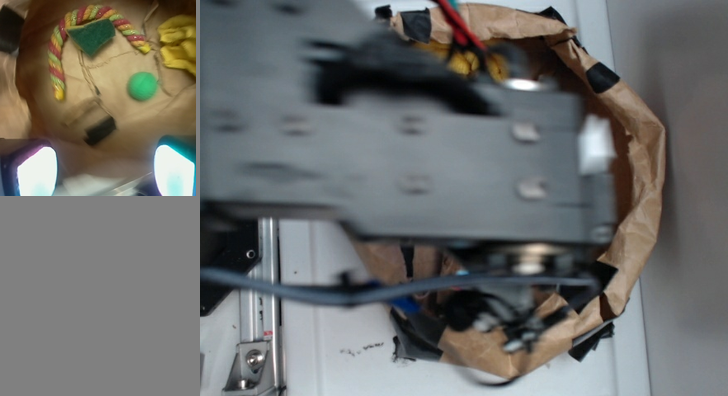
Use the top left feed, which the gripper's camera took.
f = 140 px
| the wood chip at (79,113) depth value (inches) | 7.3 |
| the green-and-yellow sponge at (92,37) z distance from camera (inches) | 6.7 |
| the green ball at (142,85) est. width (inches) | 1.6 |
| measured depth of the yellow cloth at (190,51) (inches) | 6.6 |
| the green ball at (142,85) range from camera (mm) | 177 |
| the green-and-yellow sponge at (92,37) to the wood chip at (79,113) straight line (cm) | 10.2 |
